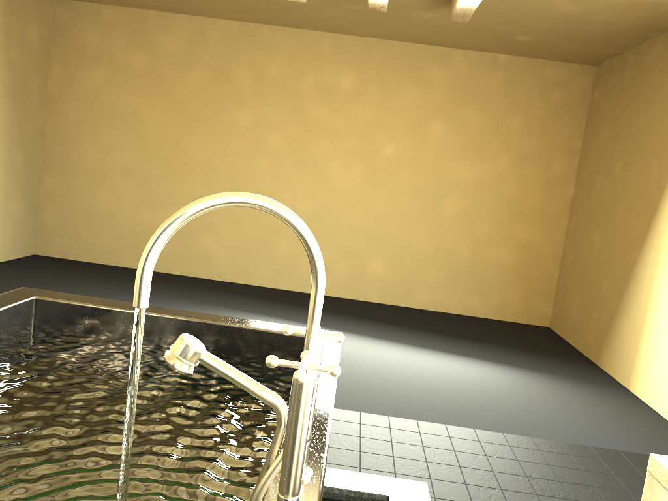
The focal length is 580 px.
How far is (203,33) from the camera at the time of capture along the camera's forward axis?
5.86 meters

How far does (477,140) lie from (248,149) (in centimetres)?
233

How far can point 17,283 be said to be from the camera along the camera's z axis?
4899 millimetres

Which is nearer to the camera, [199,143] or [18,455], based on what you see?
[18,455]

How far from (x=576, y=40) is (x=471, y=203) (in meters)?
1.77

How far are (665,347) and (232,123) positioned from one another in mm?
4306

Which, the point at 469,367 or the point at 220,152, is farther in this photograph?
the point at 220,152

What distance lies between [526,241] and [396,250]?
132cm

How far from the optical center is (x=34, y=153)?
5921 mm

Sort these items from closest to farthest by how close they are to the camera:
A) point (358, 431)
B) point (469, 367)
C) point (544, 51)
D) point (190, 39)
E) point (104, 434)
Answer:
point (104, 434)
point (358, 431)
point (469, 367)
point (544, 51)
point (190, 39)

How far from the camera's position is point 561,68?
18.8 ft

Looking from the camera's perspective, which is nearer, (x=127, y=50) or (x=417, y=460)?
(x=417, y=460)

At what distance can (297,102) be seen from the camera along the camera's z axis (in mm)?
5883

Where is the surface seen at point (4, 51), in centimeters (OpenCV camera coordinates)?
(-298, -172, 522)

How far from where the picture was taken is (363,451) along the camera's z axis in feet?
8.87

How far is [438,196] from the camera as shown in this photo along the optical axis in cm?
591

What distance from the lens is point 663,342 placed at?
3847 millimetres

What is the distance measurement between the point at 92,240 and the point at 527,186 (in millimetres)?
4558

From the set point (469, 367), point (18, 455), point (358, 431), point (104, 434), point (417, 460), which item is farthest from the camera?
point (469, 367)

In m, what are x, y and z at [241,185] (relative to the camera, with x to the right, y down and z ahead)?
(-0.96, -0.58, 6.00)

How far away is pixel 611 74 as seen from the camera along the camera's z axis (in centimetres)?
530

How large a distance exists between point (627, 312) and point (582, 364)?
62 centimetres

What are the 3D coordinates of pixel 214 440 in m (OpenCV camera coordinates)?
(-0.26, 0.44, 1.28)
